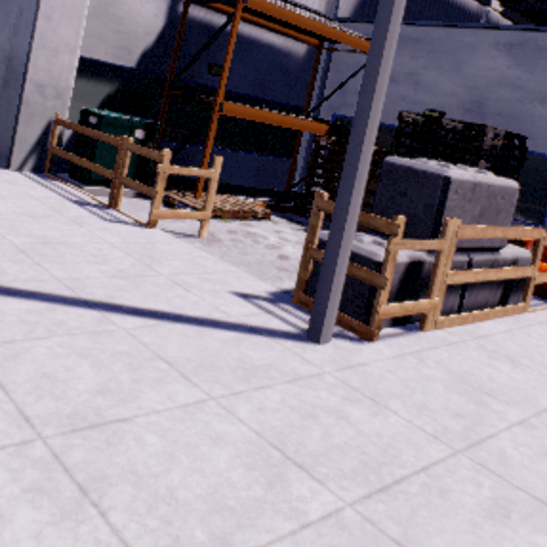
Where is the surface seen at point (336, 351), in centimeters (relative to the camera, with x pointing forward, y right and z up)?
(599, 59, -68)

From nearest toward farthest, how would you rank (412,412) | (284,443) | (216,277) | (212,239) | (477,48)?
(284,443) < (412,412) < (216,277) < (212,239) < (477,48)

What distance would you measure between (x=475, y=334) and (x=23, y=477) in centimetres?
555

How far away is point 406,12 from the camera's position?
17886 mm

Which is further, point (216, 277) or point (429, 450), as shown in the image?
point (216, 277)

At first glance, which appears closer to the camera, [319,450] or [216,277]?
[319,450]

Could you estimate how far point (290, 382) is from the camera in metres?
5.13

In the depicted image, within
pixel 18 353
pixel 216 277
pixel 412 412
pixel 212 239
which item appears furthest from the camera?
pixel 212 239

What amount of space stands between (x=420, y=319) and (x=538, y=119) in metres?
7.16

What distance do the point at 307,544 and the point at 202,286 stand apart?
393cm

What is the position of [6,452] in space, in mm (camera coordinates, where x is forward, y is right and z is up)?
(3503, -1426, -917)

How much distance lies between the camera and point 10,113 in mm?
11093

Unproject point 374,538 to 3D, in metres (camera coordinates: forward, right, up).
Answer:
(3.54, 0.53, -1.33)

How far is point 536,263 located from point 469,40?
6.71m

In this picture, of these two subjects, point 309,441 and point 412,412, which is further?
point 412,412

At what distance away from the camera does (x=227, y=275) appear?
765 cm

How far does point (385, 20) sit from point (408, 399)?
331 centimetres

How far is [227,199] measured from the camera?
12882 mm

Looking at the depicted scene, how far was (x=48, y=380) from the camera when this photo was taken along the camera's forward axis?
431 centimetres

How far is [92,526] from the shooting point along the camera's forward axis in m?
3.14

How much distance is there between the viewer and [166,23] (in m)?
12.5

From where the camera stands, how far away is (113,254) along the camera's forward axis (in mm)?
7444

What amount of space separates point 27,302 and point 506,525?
402cm
